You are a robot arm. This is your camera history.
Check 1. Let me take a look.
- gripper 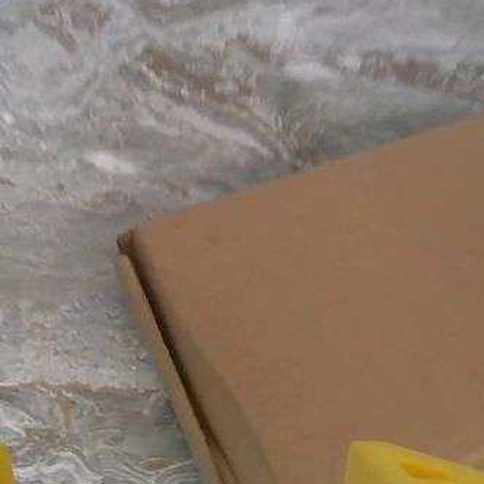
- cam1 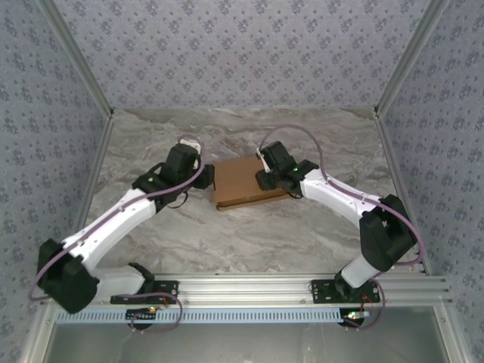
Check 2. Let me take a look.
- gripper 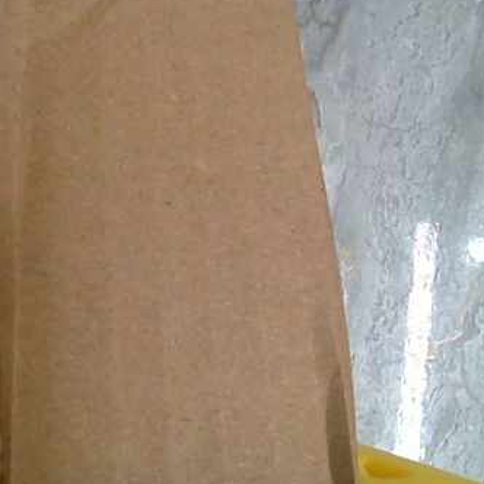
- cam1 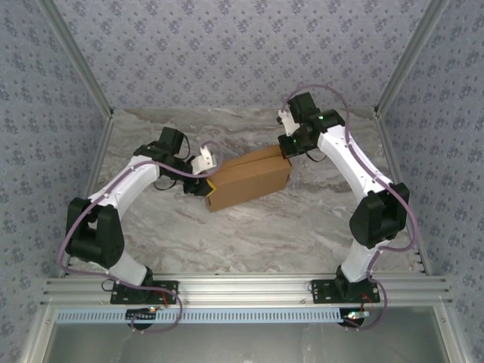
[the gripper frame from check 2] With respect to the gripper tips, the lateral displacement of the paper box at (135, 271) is 6 millimeters left.
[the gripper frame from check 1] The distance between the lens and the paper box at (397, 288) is 248 millimeters.
